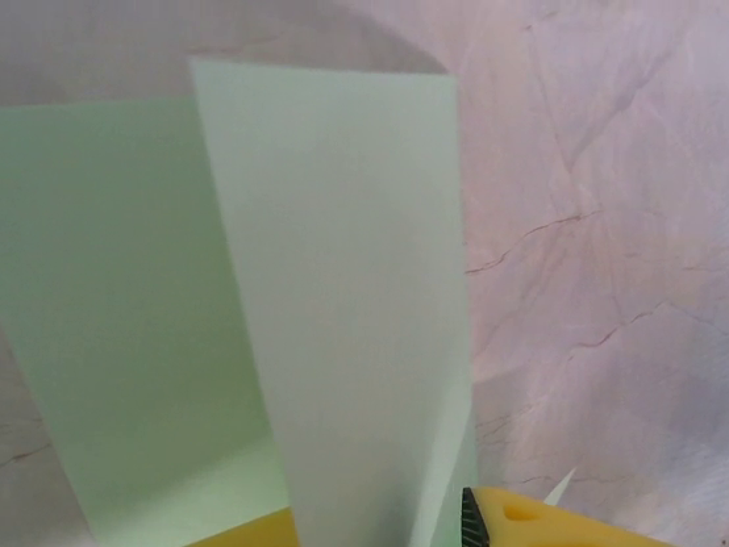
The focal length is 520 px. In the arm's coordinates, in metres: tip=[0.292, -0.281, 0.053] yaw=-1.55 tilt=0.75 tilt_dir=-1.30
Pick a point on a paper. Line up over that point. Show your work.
Paper: pixel (334, 165)
Spot straight below the gripper: (320, 444)
Gap right in the image ≈ 0.007 m
Gap up in the image ≈ 0.060 m
Image right, in the arm's axes = (cos(yaw), sin(yaw)) = (cos(-1.55), sin(-1.55)) = (0.021, -1.000)
Image up, in the arm's axes = (-sin(yaw), cos(yaw)) = (1.000, 0.021)
Move = gap right · image right + gap up · image up = 0.007 · (0.021, -1.000) + 0.060 · (1.000, 0.021) = (0.060, -0.006) m
Target = tip + move = (0.292, -0.281) + (0.060, -0.006) = (0.352, -0.287) m
Length of the move = √(0.060² + (-0.006)²) = 0.060 m
Lined up before the move (within 0.02 m)? 0.060 ≥ 0.02, so no
